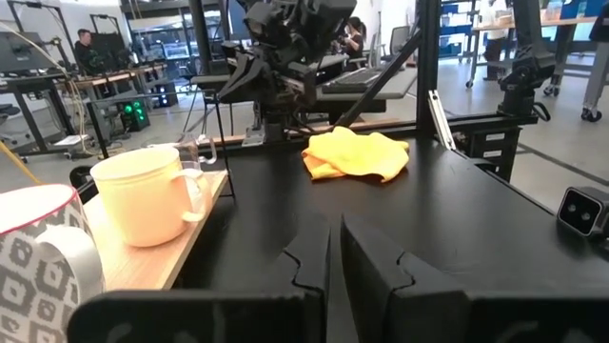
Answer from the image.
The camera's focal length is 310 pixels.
[request] Check this for me: is the mug at column 140, row 176 wider than 20 cm?
[a] Yes
[b] No
[reply] b
[request] Going by the photo, to move the mug at column 140, row 176 to where the orange-yellow cloth at column 341, row 153 is, would you go right or left?
[a] right
[b] left
[reply] a
[request] To reach the mug at column 140, row 176, which vertical direction in the picture must the handle at column 67, row 243 travel?
[a] down
[b] up
[reply] b
[request] With the orange-yellow cloth at column 341, row 153 as the goal, is the required motion of the handle at column 67, row 243 to the left or to the right in the image?
[a] left
[b] right
[reply] b
[request] Compared with the mug at column 140, row 176, is the handle at column 67, row 243 farther from the camera or closer to it?
[a] closer
[b] farther
[reply] a
